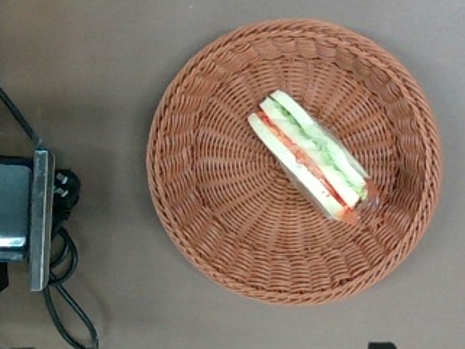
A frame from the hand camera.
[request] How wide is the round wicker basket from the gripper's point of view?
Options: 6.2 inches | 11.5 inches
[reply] 11.5 inches
